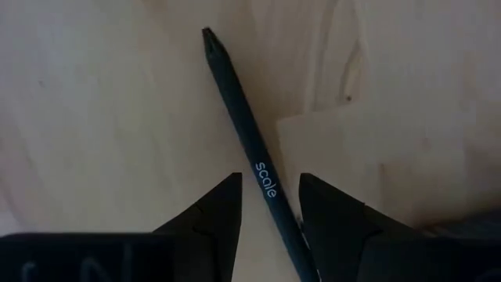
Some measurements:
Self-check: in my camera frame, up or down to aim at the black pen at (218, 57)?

Up

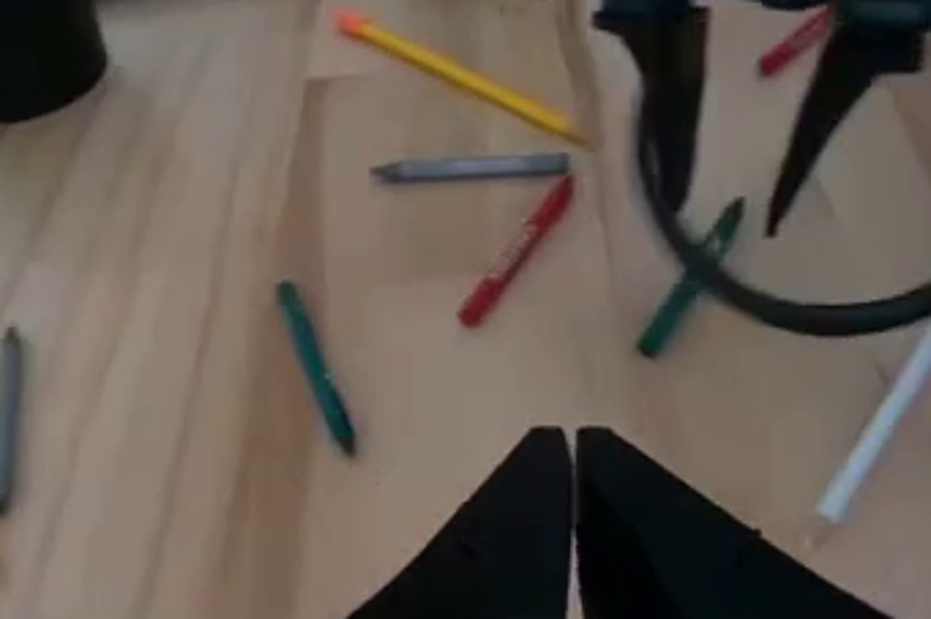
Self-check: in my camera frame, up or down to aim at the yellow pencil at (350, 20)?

Up

